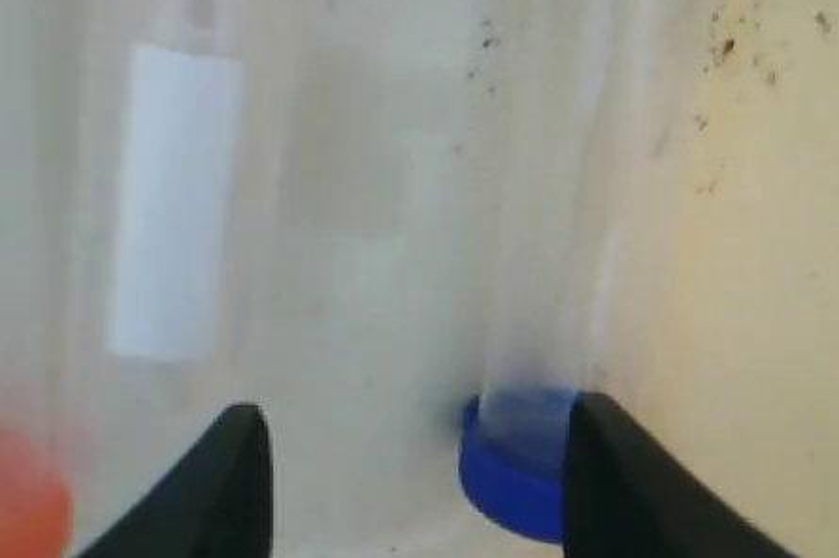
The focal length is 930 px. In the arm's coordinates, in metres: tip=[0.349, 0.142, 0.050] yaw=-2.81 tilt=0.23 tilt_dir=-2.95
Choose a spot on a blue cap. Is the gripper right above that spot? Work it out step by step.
Blue cap: pixel (513, 466)
Where the gripper would land: (355, 307)
Offset right in the picture: about 0.024 m
Offset up in the picture: about -0.023 m
Picture right, in the arm's axes = (cos(yaw), sin(yaw)) = (cos(-2.81), sin(-2.81)) = (-0.946, -0.326)
Picture up, in the arm's axes = (-sin(yaw), cos(yaw)) = (0.326, -0.946)
Move = offset right * picture right + offset up * picture up = 0.024 * (-0.946, -0.326) + (-0.023) * (0.326, -0.946) = (-0.030, 0.014) m
New position = tip + move = (0.349, 0.142) + (-0.030, 0.014) = (0.319, 0.156) m
Distance to move = sqrt((-0.030)^2 + 0.014^2) = 0.033 m
Lined up (within 0.02 m)? 0.033 >= 0.02, so no
